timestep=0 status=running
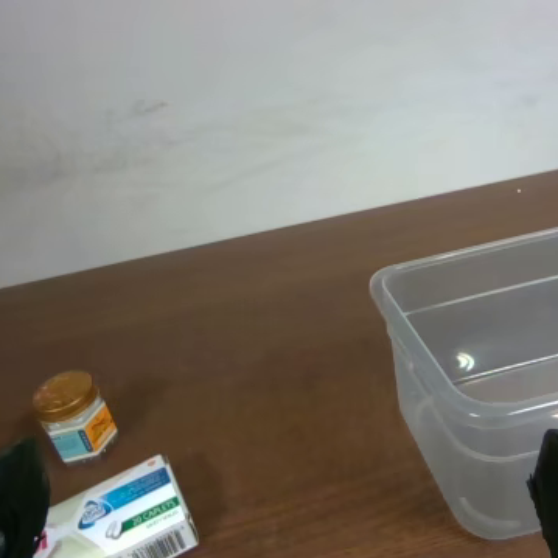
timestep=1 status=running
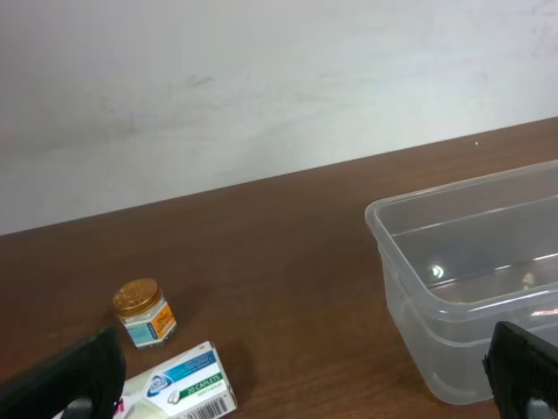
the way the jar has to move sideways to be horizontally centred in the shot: right.
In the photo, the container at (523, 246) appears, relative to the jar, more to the right.
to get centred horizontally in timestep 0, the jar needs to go right.
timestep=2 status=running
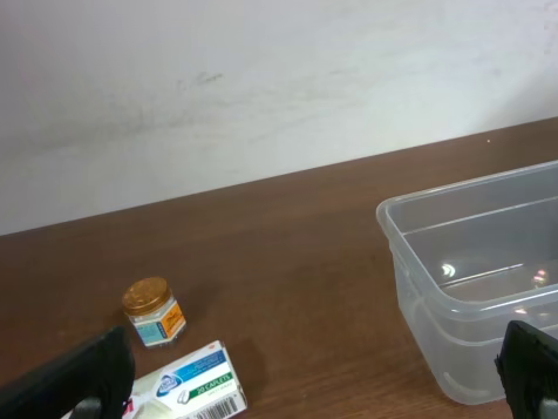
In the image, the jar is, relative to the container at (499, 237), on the left.
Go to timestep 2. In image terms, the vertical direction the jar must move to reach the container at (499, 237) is up.
